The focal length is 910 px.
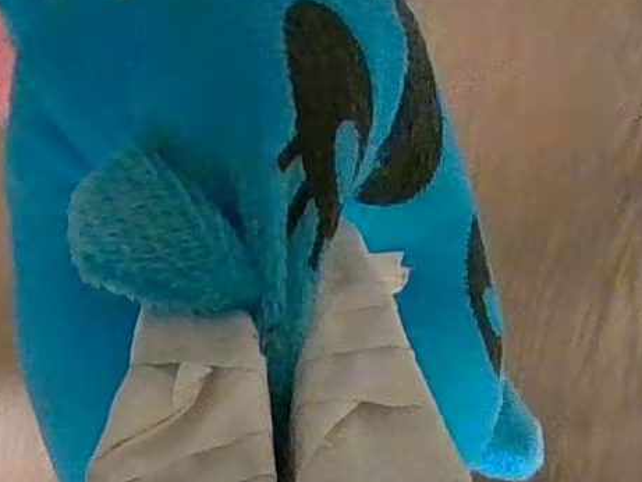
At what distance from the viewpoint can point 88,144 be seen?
0.121 metres

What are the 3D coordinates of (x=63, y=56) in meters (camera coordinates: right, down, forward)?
(-0.036, -0.026, 0.123)

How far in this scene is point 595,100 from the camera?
21.63 inches

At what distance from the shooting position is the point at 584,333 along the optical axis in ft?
2.024

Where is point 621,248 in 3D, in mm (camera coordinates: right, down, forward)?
(185, 6, 604)

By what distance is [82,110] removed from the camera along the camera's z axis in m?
0.121

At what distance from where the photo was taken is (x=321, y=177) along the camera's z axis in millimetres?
117

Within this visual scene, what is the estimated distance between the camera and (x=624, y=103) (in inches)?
22.05

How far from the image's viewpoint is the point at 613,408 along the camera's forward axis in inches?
25.93

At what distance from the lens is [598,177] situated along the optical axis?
0.572 m

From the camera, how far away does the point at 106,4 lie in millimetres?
123
